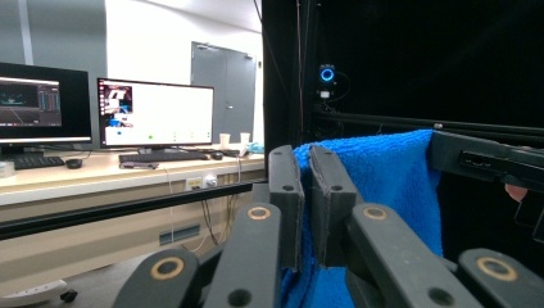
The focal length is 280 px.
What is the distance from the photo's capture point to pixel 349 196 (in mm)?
77

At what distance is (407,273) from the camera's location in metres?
0.052

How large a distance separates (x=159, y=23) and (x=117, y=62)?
2.013 feet

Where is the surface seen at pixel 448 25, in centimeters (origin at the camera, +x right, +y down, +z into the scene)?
(60.9, -44.8, 95.6)

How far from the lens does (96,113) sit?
4.682 ft

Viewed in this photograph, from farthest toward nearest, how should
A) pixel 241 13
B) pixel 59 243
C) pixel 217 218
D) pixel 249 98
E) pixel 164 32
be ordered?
pixel 249 98, pixel 241 13, pixel 164 32, pixel 217 218, pixel 59 243

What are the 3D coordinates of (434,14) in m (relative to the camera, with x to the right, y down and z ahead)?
(0.577, -0.497, 0.983)

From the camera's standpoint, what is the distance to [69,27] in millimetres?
1452

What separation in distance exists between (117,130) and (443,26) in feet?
5.041

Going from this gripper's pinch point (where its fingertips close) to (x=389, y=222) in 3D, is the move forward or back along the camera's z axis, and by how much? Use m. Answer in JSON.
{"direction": "back", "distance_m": 0.045}

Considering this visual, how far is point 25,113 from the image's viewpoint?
4.102 feet

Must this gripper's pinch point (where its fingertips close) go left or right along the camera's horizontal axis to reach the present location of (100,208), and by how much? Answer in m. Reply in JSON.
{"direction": "left", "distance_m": 0.547}

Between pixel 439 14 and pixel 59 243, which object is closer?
pixel 439 14

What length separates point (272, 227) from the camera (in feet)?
0.214

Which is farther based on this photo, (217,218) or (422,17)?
(217,218)

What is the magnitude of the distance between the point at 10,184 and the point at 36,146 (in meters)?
0.530

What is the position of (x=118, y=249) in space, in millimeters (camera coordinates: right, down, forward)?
(-689, 427, 1239)

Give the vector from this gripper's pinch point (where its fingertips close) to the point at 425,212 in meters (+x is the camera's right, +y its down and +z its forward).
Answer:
(0.095, 0.038, 0.079)

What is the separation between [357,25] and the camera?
1.214m

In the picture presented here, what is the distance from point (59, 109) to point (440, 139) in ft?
5.324

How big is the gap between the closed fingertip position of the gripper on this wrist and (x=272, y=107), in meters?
1.254

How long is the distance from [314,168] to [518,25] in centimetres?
109.3

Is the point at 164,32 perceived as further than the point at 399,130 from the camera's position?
Yes

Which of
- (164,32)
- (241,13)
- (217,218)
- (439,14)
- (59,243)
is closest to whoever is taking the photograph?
(439,14)

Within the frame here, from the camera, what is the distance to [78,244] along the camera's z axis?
1135mm

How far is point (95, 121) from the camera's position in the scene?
143.4 cm

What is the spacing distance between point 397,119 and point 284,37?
2.048 ft
